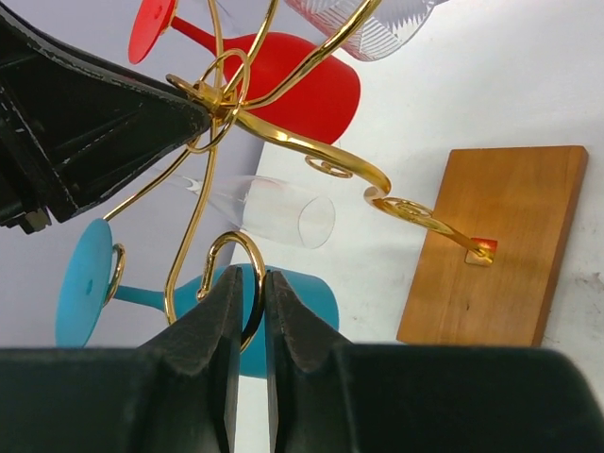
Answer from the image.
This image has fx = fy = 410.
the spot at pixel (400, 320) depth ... 435 mm
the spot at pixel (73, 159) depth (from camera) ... 162 mm
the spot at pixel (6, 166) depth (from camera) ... 145 mm
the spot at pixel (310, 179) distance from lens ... 636 mm
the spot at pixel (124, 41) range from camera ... 595 mm
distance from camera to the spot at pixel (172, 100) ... 184 mm
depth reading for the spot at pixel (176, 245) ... 668 mm
